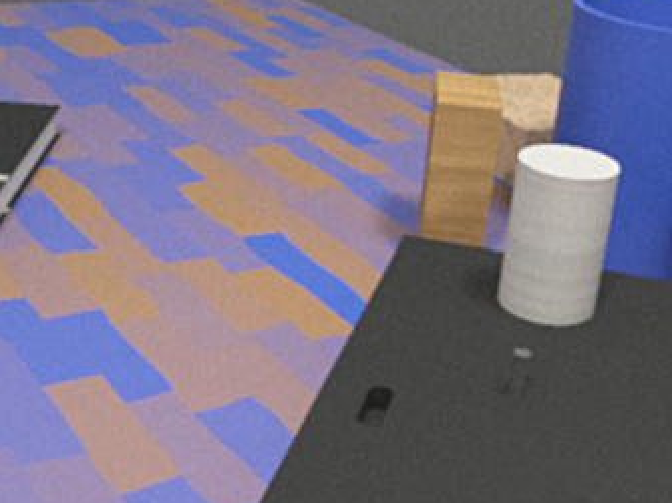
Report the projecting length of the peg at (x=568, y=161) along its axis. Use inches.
1.6 inches
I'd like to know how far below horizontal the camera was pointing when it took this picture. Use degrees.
24°
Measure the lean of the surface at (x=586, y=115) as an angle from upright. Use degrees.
0°
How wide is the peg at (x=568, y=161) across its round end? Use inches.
1.0 inches
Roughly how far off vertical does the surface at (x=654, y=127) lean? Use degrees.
0°
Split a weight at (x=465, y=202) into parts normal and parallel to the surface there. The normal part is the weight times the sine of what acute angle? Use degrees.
0°
